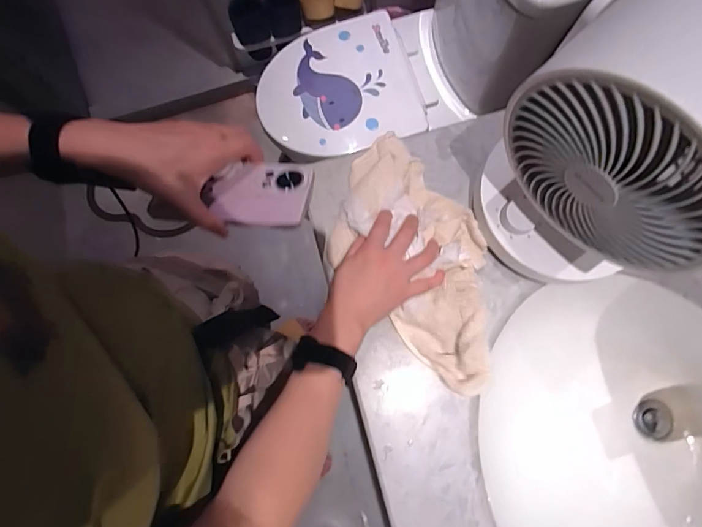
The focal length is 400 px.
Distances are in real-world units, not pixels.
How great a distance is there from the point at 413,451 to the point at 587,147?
0.362 m

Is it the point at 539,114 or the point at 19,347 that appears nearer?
the point at 19,347

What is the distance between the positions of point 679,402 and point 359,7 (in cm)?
125.5

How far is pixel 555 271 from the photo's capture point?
44.5 centimetres

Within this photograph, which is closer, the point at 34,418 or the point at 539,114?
the point at 34,418

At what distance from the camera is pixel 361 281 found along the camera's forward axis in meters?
0.432

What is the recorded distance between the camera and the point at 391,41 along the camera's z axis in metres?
1.002

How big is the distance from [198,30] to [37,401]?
1.709 m

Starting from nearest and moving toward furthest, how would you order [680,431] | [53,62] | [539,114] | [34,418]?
[34,418] < [539,114] < [680,431] < [53,62]

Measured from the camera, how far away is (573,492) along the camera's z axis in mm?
550

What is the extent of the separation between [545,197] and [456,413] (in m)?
0.261

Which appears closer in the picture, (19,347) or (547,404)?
(19,347)

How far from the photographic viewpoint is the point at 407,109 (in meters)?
0.950

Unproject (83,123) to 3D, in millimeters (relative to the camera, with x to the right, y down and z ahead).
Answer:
(-224, -117, 332)

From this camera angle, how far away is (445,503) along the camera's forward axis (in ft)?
1.470

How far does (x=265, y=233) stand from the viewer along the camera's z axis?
137.0 centimetres

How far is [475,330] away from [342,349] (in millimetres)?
153

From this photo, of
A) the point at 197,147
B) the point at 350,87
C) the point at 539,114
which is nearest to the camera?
the point at 539,114

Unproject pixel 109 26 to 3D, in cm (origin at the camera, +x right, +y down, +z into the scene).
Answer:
(-93.7, -91.8, 154.0)

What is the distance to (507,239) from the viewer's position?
1.495 ft

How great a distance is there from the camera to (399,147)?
528 millimetres

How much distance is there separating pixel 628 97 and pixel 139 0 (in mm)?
1827

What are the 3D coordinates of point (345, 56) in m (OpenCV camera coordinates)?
(-0.015, -0.517, 0.989)
